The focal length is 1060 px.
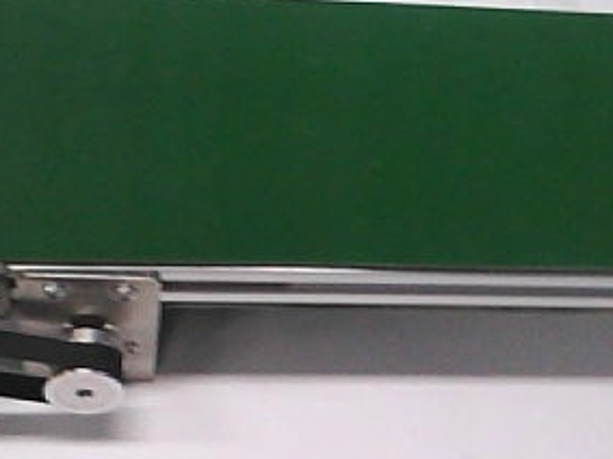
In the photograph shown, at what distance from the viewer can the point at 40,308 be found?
1.238 feet

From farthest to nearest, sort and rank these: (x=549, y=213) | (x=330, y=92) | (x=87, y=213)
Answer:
1. (x=330, y=92)
2. (x=549, y=213)
3. (x=87, y=213)

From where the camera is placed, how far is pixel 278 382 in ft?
1.408

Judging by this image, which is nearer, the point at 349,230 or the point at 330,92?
the point at 349,230

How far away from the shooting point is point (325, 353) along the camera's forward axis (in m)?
0.440

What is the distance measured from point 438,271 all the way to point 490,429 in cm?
8.0

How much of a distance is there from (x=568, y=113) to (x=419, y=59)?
0.067 metres

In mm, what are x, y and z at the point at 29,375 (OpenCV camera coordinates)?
(-99, 52, 386)

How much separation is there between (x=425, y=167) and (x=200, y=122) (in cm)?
9.1

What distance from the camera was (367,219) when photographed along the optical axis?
39.7 centimetres

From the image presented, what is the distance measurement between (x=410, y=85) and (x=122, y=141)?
124 millimetres

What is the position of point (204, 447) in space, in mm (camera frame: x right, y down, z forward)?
(-38, 81, 407)

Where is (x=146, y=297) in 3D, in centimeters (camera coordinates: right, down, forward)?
(-5.7, 2.4, 37.9)

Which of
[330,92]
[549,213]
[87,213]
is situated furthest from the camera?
[330,92]

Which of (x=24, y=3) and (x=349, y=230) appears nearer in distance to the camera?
(x=349, y=230)

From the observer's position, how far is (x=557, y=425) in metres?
0.433

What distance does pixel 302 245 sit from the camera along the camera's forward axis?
38.5cm

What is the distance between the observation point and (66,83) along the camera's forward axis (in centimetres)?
42.2

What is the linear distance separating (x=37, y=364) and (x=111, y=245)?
0.156ft

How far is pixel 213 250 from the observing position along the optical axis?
1.244 feet

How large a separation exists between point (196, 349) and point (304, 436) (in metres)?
0.056

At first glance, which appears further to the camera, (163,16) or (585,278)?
(163,16)

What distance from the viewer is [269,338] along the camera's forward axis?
44.1cm
